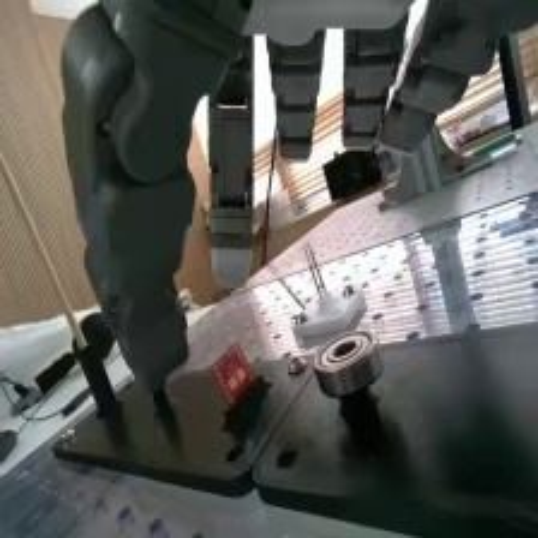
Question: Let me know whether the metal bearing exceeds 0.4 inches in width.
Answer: yep

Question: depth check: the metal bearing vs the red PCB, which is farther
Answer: red PCB

